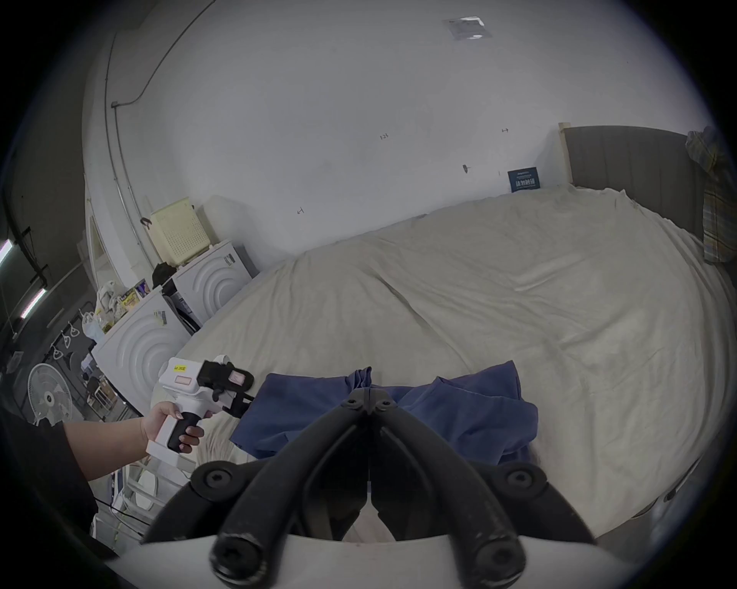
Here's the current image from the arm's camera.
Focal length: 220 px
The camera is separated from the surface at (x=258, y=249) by 150.2 centimeters.
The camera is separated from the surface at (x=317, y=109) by 87.9 centimeters.
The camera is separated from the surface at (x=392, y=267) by 61.1 centimeters.
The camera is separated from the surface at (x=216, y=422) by 34.5 centimeters.
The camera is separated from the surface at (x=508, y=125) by 70.8 centimeters.
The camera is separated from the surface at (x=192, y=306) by 101.3 centimeters.
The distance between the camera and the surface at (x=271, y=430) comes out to 25.1 centimeters.
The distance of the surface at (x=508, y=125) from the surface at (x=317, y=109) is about 99.1 centimeters.
